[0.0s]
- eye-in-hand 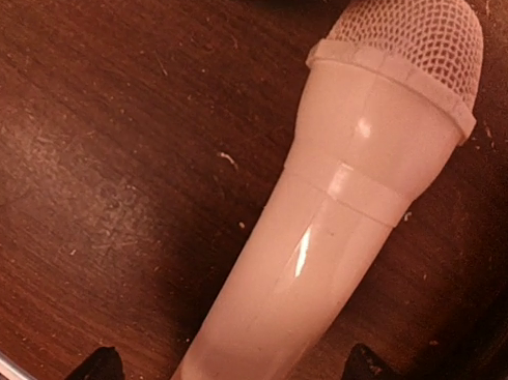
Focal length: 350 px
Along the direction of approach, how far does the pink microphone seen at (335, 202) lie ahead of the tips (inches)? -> 0.4
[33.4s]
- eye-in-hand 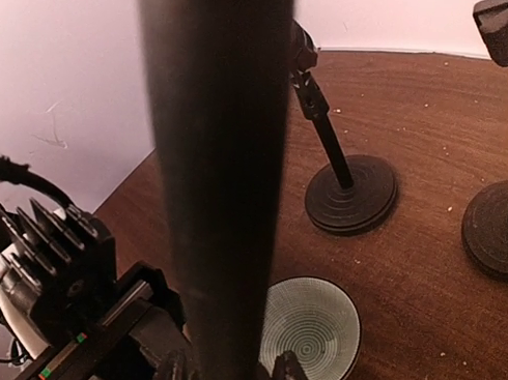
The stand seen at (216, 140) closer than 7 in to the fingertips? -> yes
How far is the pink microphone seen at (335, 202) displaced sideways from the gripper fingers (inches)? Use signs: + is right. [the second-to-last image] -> +1.0
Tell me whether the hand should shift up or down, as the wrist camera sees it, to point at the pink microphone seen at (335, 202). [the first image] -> up
